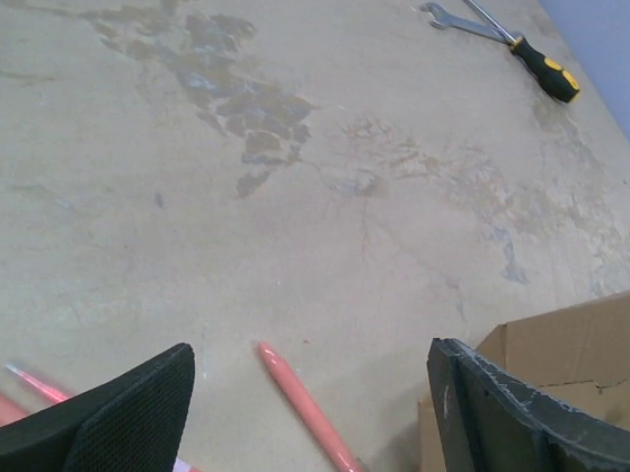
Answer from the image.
Input: Looking at the image, how far left or right of the fingertips is the pen seen at column 285, row 376?
A. left 27mm
B. right 27mm
Output: A
Input: Is the box seen at column 613, row 353 located at the right of the gripper, in this picture?
A. No
B. Yes
Output: B
Input: What is the forward (approach-axis) distance from the jaw tips to the pen seen at column 285, row 376?
A. 63mm
B. 32mm
Output: A
Input: Along the gripper's axis, how far is the box seen at column 613, row 353 ahead of the jaws?
A. 28mm
B. 15mm
C. 8mm
D. 4mm
Output: A
